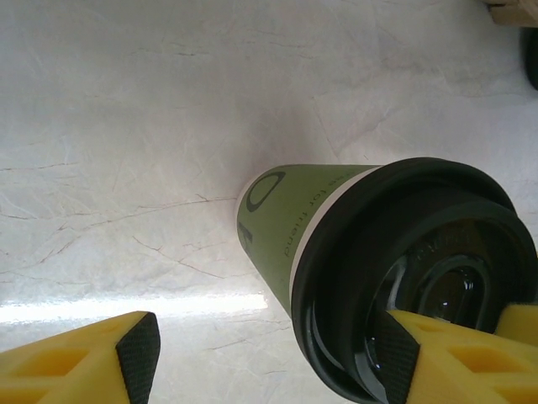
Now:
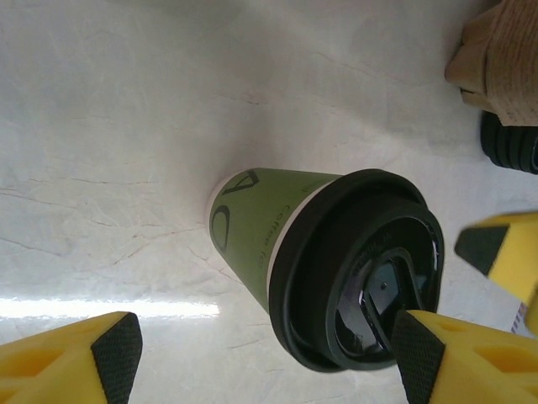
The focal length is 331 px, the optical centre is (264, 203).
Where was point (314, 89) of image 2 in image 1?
[270, 27]
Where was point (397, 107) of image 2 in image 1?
[394, 39]
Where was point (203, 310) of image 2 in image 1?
[167, 308]
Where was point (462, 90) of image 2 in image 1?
[489, 5]
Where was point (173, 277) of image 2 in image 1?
[120, 272]
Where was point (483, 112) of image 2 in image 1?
[526, 31]
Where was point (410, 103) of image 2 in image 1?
[413, 33]
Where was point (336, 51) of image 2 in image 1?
out of view
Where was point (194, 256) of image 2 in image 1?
[142, 245]
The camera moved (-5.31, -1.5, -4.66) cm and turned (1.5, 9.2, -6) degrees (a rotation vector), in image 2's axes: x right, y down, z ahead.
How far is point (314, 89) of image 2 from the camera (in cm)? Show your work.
In image 1: (270, 27)
Lens distortion: small
Without the rotation = (270, 27) rotated by (-1.5, -9.2, 6) degrees = (235, 36)
Disparity in x = 235 - 314 = -79 px
Pixels from centre = 235 - 264 = -29 px
Depth = (focal length * move right - pixels from centre * move ahead) / disparity = (331 * (-5.31) - (-29) * (-4.66)) / (-79) = (-1757.61 - 135.14) / (-79) = -1892.75 / (-79) = 24.0 cm
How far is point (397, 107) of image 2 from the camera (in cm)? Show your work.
In image 1: (394, 39)
Lens distortion: small
Without the rotation = (394, 39) rotated by (-1.5, -9.2, 6) degrees = (349, 68)
Disparity in x = 349 - 397 = -48 px
Pixels from centre = 349 - 264 = 85 px
Depth = (focal length * move right - pixels from centre * move ahead) / disparity = (331 * (-5.31) - 85 * (-4.66)) / (-48) = (-1757.61 - (-396.1)) / (-48) = -1361.51 / (-48) = 28.4 cm
